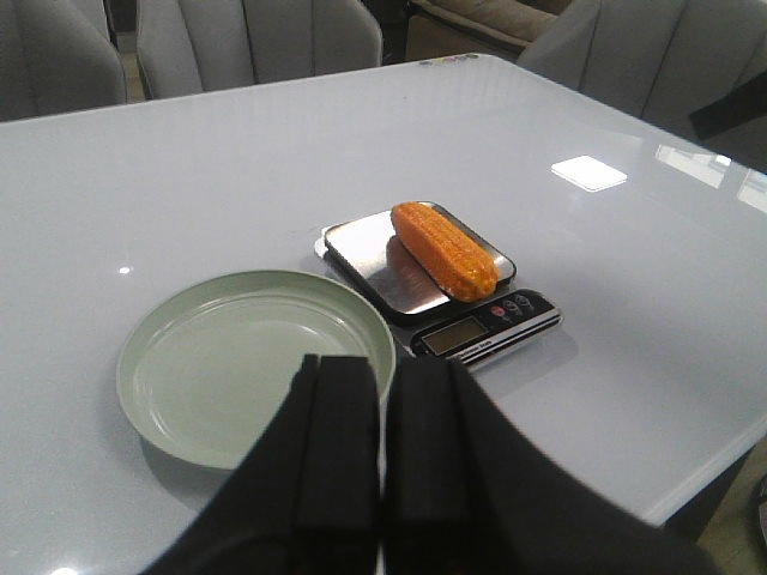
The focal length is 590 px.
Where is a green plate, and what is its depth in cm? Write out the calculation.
Pixel: (209, 364)
Opposite edges: (129, 416), (368, 304)
Apparent size = √((368 − 129)² + (416 − 304)²) = 264 px
Actual size ≈ 19.3 cm
Depth = focal length × actual size ÷ apparent size = 590 × 19.3 ÷ 264 = 43.1 cm
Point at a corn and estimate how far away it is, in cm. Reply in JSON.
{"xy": [461, 268], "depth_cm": 45.9}
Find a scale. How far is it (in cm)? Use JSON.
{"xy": [475, 332], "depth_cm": 47.4}
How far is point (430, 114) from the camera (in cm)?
90.3
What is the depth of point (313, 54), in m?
1.248
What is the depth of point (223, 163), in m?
0.729
